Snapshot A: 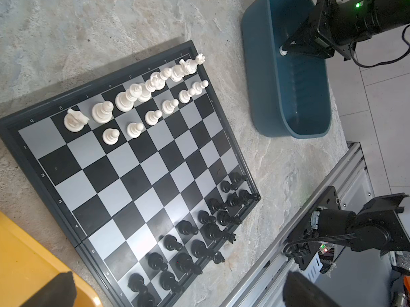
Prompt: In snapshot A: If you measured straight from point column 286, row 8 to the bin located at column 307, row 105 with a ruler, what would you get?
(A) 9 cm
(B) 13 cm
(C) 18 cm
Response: C

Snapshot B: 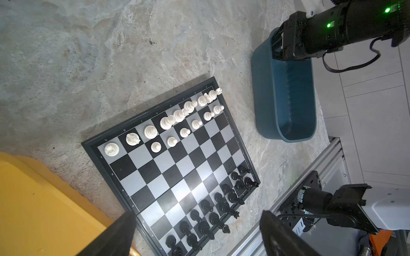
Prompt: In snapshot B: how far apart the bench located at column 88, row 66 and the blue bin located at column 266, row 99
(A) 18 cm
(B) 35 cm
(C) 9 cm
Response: B

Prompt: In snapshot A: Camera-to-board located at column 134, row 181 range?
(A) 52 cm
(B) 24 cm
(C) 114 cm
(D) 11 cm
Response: B

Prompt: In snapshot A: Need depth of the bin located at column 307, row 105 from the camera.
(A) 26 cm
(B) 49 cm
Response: B

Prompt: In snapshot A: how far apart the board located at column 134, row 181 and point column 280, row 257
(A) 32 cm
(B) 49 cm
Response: A

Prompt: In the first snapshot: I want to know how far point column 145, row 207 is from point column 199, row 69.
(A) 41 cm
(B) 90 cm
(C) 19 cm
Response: C

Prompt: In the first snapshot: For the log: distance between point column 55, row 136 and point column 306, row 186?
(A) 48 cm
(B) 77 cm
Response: A

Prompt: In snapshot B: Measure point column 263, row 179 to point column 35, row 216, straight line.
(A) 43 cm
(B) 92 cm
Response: A

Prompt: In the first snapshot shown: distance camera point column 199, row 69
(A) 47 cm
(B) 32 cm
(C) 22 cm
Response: B

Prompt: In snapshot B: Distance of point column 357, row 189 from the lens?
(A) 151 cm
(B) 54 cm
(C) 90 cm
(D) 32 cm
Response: D

